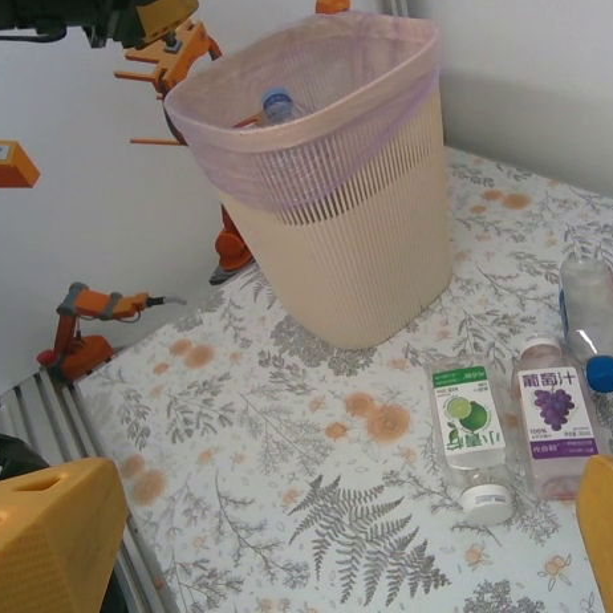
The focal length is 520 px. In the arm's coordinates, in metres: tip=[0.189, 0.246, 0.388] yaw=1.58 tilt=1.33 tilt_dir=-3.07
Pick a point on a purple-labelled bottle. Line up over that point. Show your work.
Purple-labelled bottle: at (553, 414)
Spot straight below the gripper: below the image
Gap right in the image ≈ 0.104 m
Gap up in the image ≈ 0.230 m
Image right, in the arm's axes = (cos(yaw), sin(yaw)) = (cos(1.58), sin(1.58)) = (-0.009, 1.000)
Image up, in the arm's axes = (-sin(yaw), cos(yaw)) = (-1.000, -0.009)
Move = gap right × image right + gap up × image up = 0.104 × (-0.009, 1.000) + 0.230 × (-1.000, -0.009) = (-0.231, 0.102) m
New position = tip + move = (0.189, 0.246) + (-0.231, 0.102) = (-0.042, 0.348) m
Distance to move = √((-0.231)² + 0.102²) = 0.253 m
Already lined up (within 0.02 m)? 0.253 ≥ 0.02, so no
